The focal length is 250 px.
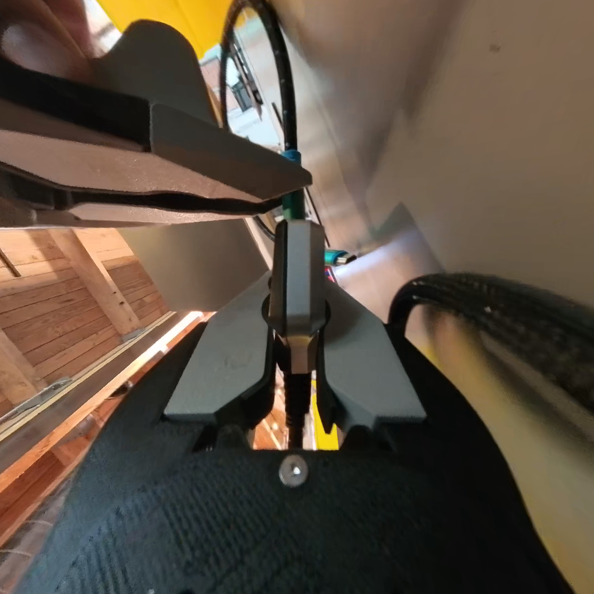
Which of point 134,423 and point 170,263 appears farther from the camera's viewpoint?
point 170,263

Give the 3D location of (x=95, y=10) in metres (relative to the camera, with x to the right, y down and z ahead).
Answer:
(-2.085, -2.973, 2.582)

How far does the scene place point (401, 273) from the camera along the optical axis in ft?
0.318

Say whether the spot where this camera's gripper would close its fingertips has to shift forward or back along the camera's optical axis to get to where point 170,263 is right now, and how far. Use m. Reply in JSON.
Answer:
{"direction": "forward", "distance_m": 0.386}

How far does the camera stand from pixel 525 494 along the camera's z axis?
2.72 inches

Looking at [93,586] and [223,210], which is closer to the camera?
[93,586]

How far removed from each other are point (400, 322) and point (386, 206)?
0.047 m

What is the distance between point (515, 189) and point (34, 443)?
2.478 metres

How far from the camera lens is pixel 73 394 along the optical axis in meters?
1.872

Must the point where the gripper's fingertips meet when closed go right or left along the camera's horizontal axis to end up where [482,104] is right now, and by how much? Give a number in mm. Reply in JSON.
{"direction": "right", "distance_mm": 25}

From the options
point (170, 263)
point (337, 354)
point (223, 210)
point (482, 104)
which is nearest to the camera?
point (482, 104)

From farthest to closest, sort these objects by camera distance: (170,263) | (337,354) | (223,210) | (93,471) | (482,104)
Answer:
(170,263), (223,210), (337,354), (93,471), (482,104)

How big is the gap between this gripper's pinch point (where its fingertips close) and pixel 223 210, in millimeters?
55

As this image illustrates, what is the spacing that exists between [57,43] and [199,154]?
43 mm

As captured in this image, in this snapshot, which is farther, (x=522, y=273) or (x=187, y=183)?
(x=187, y=183)

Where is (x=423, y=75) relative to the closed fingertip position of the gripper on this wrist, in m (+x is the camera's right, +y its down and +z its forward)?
(0.021, -0.022, -0.111)

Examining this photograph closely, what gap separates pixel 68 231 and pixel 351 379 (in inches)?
153.17

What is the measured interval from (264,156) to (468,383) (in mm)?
105

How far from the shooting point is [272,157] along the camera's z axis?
97 mm

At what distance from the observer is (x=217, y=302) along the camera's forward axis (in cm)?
51.8

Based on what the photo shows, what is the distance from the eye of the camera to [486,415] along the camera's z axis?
7.4 cm

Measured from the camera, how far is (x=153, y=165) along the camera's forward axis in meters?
0.078

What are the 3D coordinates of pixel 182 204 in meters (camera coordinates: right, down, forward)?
(-0.052, -0.042, 0.114)

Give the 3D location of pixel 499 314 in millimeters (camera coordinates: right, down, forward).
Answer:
(37, 3, 45)

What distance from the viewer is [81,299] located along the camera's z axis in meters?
2.882

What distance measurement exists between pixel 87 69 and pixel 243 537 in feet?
0.408

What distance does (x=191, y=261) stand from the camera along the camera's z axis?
1.598 ft
